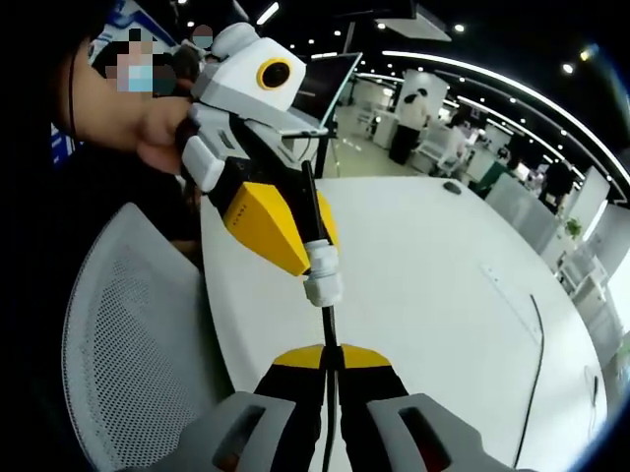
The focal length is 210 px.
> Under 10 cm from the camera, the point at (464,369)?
No.
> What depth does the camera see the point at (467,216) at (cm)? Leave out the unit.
64.2
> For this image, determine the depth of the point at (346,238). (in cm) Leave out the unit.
42.0
